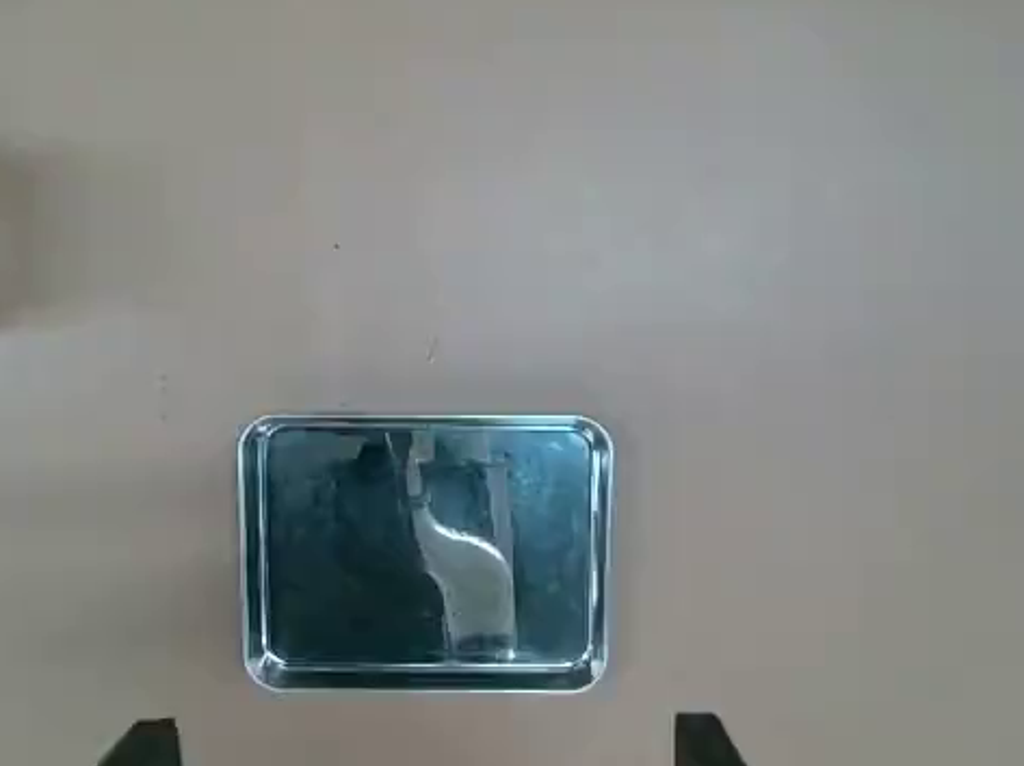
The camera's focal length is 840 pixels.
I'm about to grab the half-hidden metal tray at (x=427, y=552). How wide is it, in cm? About 26.6 centimeters.
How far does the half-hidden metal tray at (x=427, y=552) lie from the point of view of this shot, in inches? Approximately 24.2 inches.
